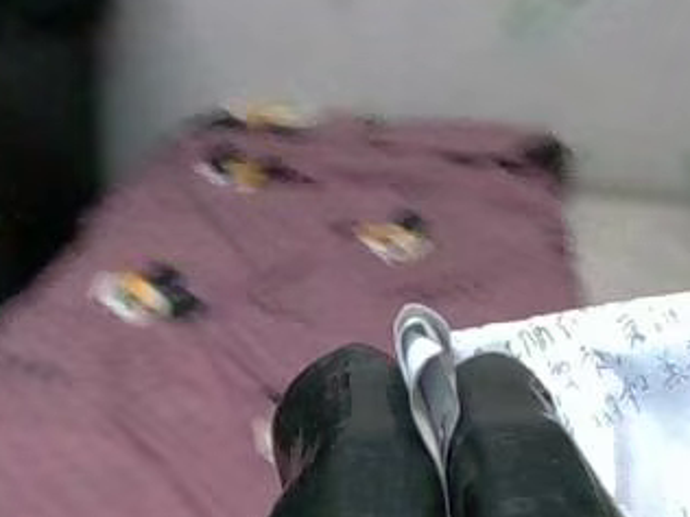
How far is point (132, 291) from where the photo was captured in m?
0.954

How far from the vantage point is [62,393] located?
2.542ft

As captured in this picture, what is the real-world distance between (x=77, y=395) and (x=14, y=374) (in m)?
0.077

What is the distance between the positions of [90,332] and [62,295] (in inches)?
3.54

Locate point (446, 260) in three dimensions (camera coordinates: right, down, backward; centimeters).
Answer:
(11.9, 0.5, -105.1)

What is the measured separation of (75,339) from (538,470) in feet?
2.783

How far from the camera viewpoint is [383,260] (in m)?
1.045

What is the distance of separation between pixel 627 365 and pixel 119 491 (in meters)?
0.587

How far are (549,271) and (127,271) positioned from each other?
482mm

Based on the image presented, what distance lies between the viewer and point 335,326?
903 mm

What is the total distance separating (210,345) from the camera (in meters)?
0.857

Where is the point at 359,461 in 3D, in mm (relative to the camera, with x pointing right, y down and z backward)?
(1, 17, -71)

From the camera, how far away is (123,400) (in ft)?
2.514

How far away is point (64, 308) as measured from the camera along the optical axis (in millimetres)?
921

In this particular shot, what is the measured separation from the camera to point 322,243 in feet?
3.551

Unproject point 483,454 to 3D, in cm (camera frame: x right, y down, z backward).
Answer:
(1.1, 1.6, -7.3)

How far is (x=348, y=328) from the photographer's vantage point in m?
0.900
